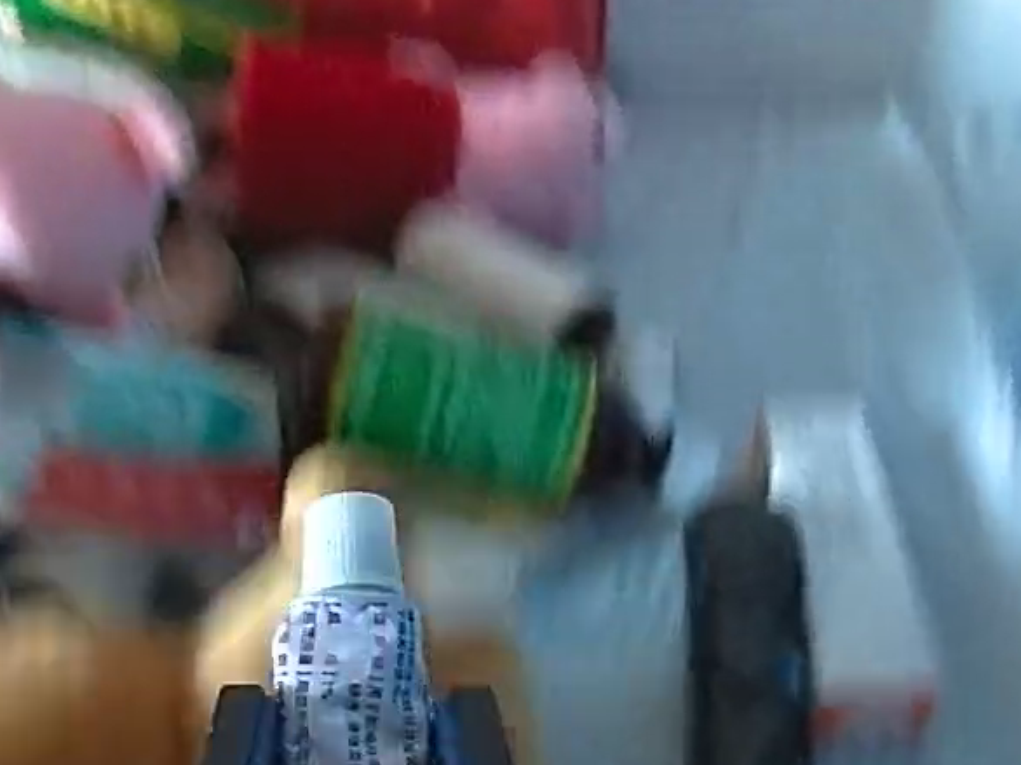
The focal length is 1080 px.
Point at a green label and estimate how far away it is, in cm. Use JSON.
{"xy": [478, 408], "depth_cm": 35.5}
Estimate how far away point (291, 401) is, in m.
0.380
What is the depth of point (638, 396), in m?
0.398
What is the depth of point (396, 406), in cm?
35.6
